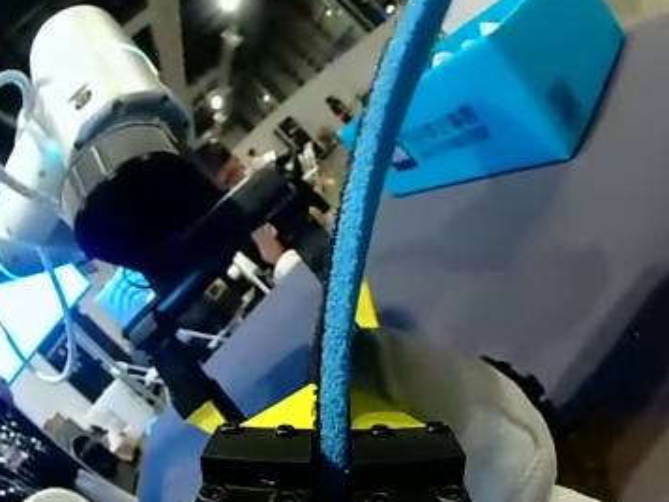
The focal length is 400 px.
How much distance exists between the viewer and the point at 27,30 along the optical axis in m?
3.42

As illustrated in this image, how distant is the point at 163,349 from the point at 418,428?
170 millimetres

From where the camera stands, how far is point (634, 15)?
7.558 ft

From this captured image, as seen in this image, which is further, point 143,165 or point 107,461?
point 107,461

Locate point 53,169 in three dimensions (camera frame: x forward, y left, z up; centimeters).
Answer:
(24.8, 22.1, 6.3)

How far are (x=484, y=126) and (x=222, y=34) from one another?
7.98 m

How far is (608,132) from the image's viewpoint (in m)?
0.30

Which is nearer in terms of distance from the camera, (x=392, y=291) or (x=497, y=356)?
(x=497, y=356)

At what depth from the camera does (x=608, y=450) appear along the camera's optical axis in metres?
0.13

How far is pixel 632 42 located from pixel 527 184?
0.970ft

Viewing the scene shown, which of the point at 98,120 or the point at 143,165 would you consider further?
the point at 98,120

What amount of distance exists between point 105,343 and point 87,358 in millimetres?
567

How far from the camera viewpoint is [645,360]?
144mm

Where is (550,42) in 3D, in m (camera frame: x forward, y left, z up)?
(0.312, -0.216, 0.208)

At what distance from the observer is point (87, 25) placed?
242 mm

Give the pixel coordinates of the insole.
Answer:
(390, 118)

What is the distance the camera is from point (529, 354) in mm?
213

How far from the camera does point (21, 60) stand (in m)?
3.72
